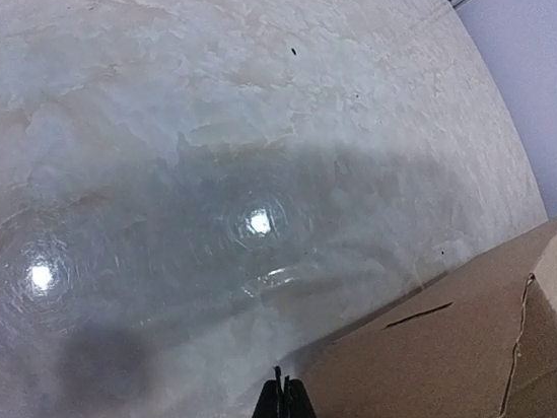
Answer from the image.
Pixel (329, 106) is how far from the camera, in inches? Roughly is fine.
10 inches

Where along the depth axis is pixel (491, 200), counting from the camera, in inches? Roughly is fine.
15 inches

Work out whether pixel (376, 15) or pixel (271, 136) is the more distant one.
pixel (376, 15)

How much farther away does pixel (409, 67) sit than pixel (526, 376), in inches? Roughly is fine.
11 inches

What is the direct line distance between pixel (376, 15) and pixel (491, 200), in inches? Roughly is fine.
10 inches

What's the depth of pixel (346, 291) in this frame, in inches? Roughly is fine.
9 inches

